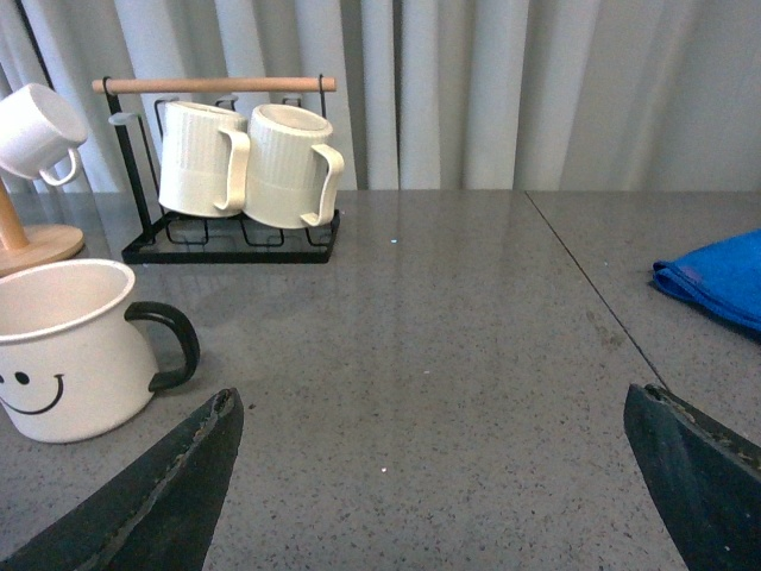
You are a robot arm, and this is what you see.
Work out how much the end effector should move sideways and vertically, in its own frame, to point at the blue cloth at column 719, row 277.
right 29.8 cm, down 13.2 cm
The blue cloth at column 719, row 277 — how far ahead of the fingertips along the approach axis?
29.9 cm
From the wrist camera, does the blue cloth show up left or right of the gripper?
right
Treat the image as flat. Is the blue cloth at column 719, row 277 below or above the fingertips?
above
